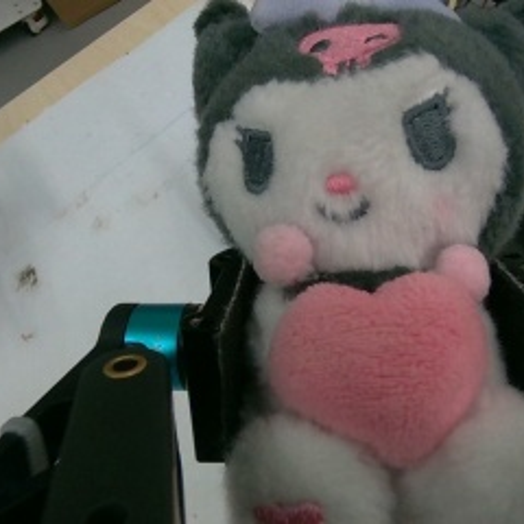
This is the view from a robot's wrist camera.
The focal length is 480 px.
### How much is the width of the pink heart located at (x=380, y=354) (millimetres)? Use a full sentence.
The real-world width of the pink heart located at (x=380, y=354) is close to 30mm.

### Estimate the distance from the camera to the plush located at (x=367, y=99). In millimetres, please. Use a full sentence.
Relative to the camera, the plush located at (x=367, y=99) sits at a depth of 75mm.

